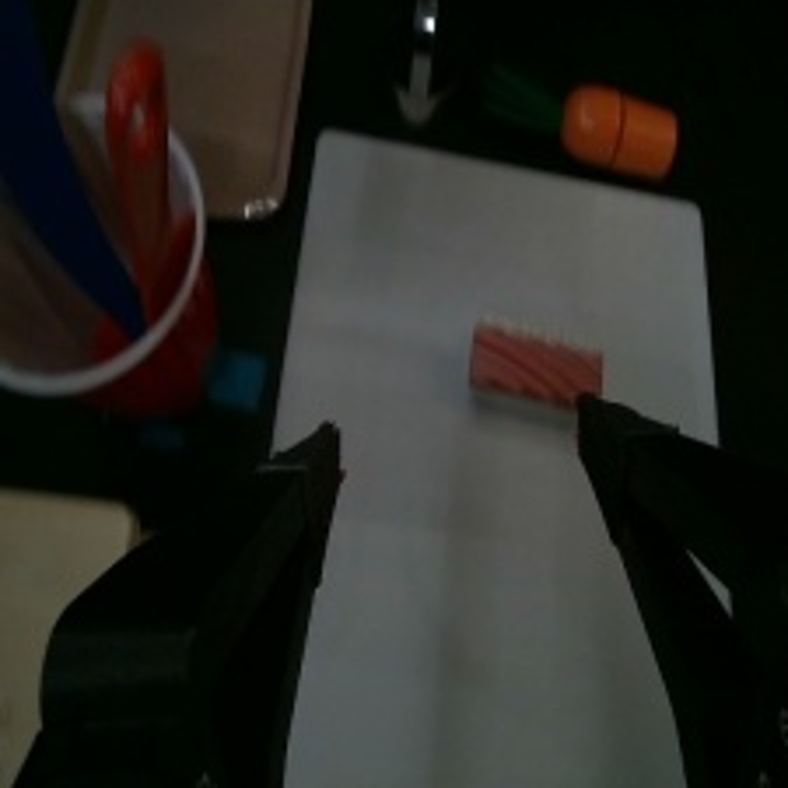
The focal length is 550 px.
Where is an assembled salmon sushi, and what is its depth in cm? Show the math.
Pixel: (530, 365)
Edges: (472, 353), (602, 384)
Size in pixels = sqrt((602 - 472)^2 + (384 - 353)^2) = 134 px
Physical size ≈ 7.3 cm
Distance from the camera = focal length * physical size / size in pixels = 550 * 7.3 / 134 = 30.0 cm
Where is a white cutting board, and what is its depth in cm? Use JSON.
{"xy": [422, 632], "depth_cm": 29.4}
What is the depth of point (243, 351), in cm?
31.5
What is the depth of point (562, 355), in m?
0.303
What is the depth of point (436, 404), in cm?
32.3
